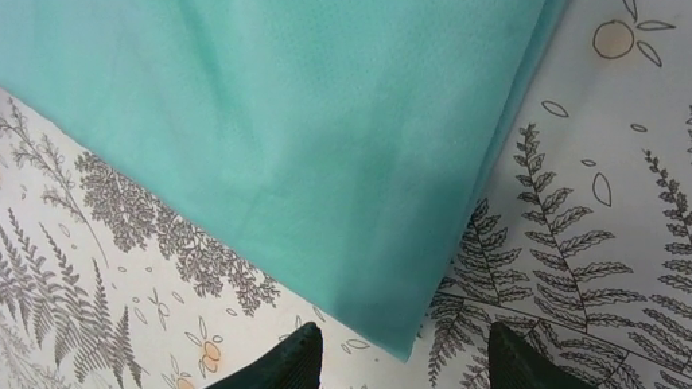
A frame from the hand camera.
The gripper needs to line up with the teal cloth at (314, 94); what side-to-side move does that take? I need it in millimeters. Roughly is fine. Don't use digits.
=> twenty-two millimetres left
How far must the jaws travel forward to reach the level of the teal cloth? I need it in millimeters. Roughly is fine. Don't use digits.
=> thirty-four millimetres
